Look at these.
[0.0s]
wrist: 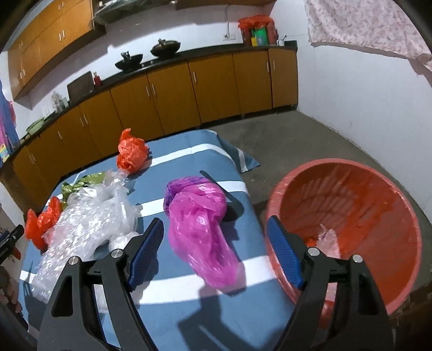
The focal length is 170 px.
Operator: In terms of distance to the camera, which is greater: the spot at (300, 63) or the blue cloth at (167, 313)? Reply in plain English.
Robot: The spot at (300, 63), I'd say.
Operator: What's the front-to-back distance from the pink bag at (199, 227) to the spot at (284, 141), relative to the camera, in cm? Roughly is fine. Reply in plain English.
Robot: The gap is 112 cm.
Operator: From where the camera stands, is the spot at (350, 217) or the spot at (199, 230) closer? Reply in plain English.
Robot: The spot at (199, 230) is in front.
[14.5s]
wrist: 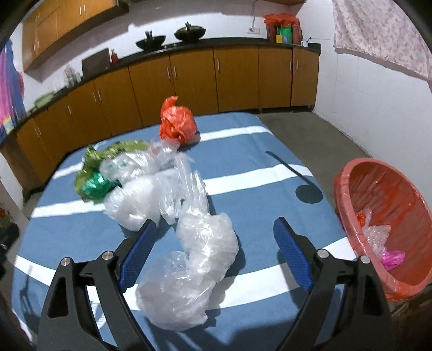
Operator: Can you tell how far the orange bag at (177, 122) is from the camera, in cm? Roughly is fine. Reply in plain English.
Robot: Estimated at 26 cm.
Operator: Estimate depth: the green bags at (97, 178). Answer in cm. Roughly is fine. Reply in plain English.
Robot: I'd say 20 cm.
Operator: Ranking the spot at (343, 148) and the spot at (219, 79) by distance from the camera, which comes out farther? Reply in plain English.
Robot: The spot at (219, 79), by depth.
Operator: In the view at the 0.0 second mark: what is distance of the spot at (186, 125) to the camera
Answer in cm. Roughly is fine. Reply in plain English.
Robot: The depth is 158 cm.
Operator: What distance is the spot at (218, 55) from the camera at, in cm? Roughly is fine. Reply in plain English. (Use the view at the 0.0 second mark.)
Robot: Roughly 123 cm from the viewpoint.
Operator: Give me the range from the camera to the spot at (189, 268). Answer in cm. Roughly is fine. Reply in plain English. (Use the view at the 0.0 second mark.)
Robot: It's roughly 16 cm from the lens.
